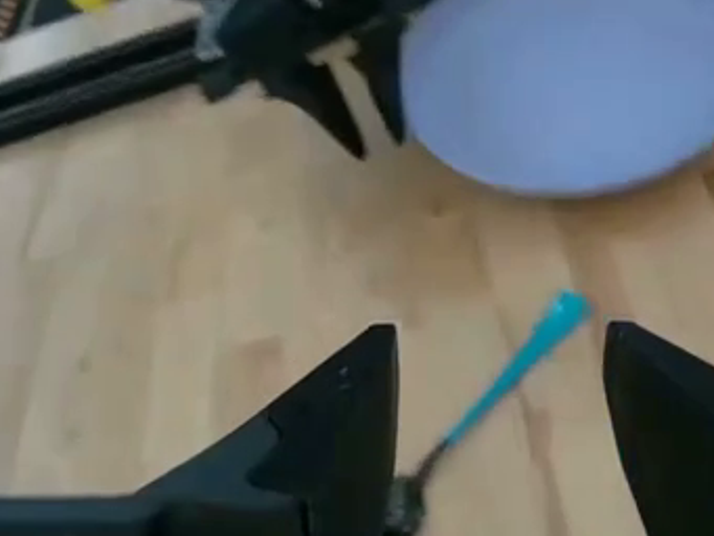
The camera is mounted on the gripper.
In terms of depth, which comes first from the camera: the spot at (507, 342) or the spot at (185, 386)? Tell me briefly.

The spot at (507, 342) is in front.

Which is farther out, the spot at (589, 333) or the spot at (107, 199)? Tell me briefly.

It would be the spot at (107, 199).

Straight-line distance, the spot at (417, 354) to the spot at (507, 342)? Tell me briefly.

Best guess: 5.5 cm.

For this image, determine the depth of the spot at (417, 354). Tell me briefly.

About 40.6 cm from the camera.

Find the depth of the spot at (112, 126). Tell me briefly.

Estimated at 64.1 cm.

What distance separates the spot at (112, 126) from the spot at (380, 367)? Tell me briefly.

Looks like 61.2 cm.

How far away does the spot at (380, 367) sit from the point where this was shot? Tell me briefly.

Around 8.9 cm.

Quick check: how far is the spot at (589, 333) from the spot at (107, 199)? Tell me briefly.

It comes to 41.1 cm.

